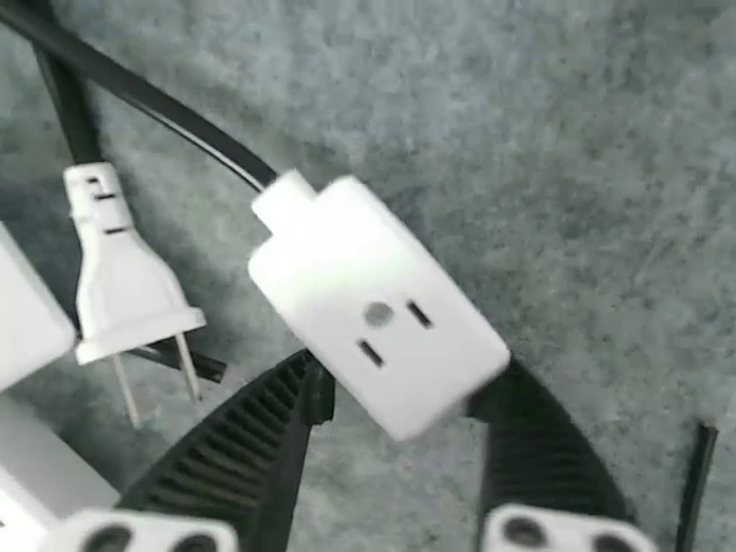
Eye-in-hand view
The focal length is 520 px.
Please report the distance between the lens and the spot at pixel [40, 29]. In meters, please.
Estimated at 0.095 m.
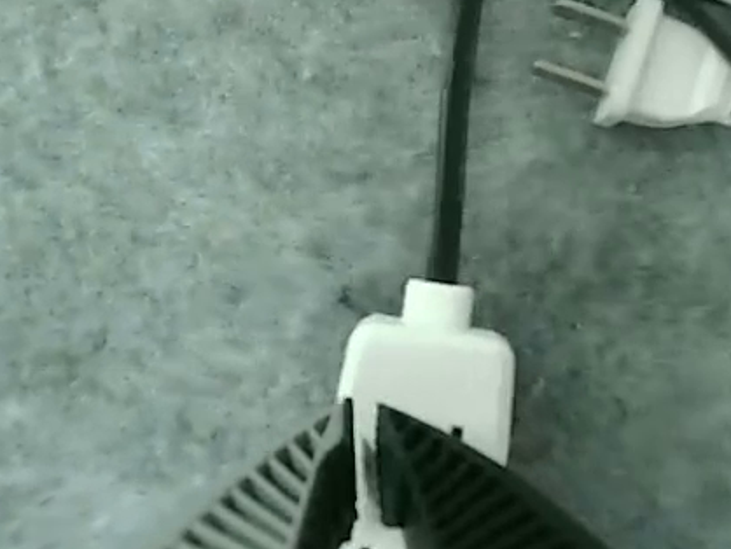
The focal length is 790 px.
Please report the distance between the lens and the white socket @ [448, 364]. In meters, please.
Estimated at 0.125 m.
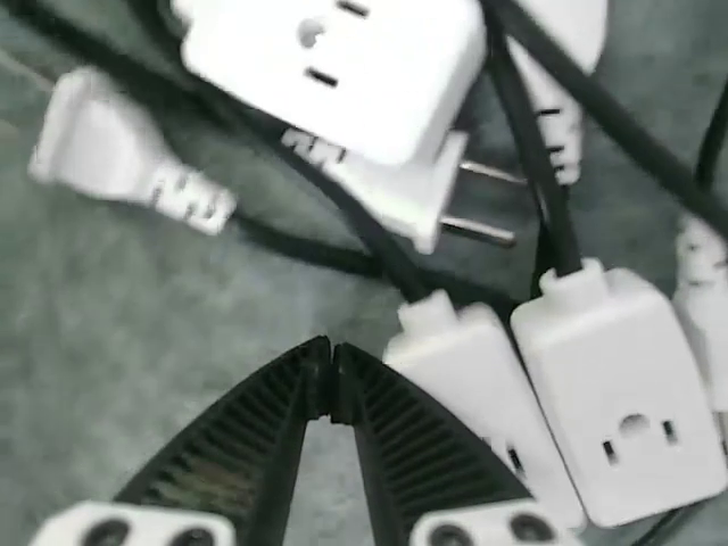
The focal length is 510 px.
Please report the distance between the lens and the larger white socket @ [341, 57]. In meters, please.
Estimated at 0.087 m.
